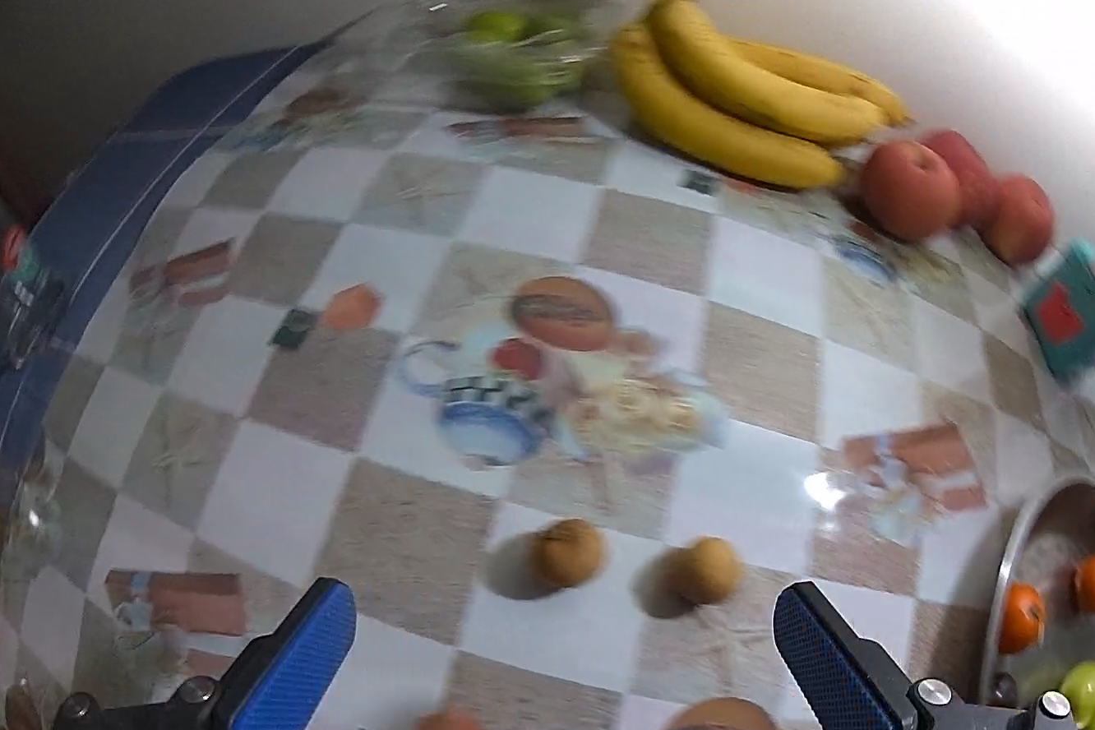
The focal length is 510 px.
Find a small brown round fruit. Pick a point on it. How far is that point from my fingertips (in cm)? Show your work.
Where the fingertips would meet: pixel (559, 566), depth ≈ 13.1 cm
Small brown round fruit: pixel (567, 551), depth ≈ 17.2 cm
Forward = object depth − fingertip depth = 17.2 − 13.1 = 4.1 cm
Right of the fingertips ≈ 0.3 cm
Down from the fingertips ≈ 0.6 cm
Distance = √(forward² + right² + down²) = √(4.1² + 0.3² + 0.6²) = 4.2 cm
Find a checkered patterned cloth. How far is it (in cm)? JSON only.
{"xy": [206, 446], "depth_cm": 20.2}
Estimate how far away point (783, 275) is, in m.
0.249
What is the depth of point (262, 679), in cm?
6.9
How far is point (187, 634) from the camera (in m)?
0.168
